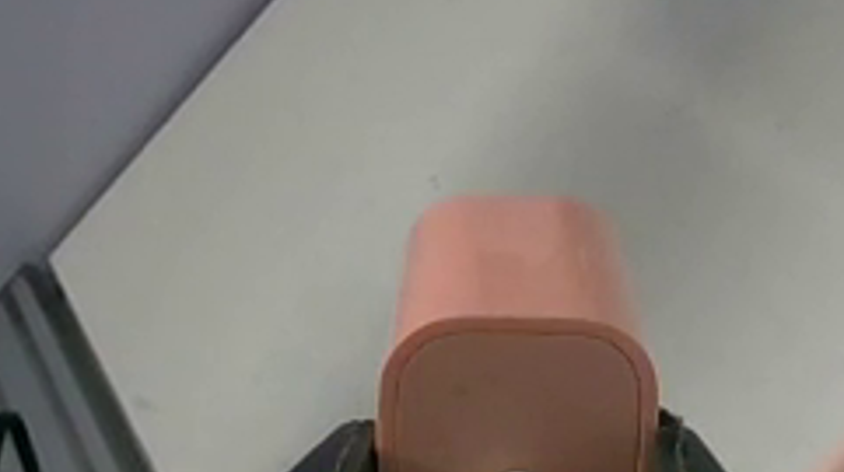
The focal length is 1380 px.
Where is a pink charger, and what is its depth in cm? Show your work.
Position in the image: (516, 372)
Edge pixels: (379, 442), (653, 442)
Size in the image = 653 − 379 = 274 px
Actual size ≈ 2.6 cm
Depth = focal length × actual size / size in the image = 1380 × 2.6 / 274 = 13.1 cm
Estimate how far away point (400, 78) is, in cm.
66.2
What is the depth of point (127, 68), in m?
0.741
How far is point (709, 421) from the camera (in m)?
0.474
